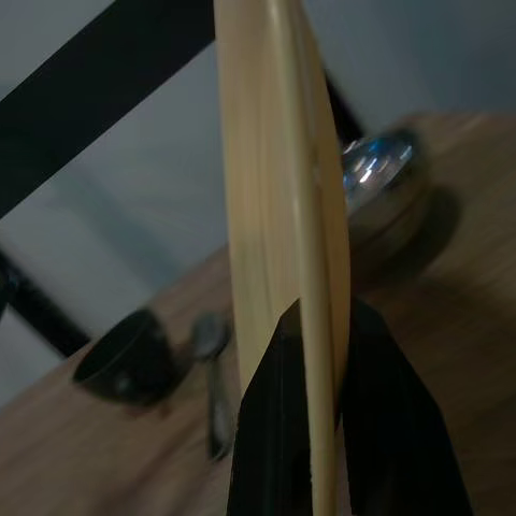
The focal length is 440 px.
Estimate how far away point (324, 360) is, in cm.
6.5
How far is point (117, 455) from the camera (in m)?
0.345
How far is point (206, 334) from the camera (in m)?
0.395
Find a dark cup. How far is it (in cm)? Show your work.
Location: (129, 368)
Edges: (100, 397), (166, 338)
Size in the image = √((166 − 100)² + (397 − 338)²) = 89 px
Actual size ≈ 7.6 cm
Depth = focal length × actual size / size in the image = 440 × 7.6 / 89 = 37.6 cm
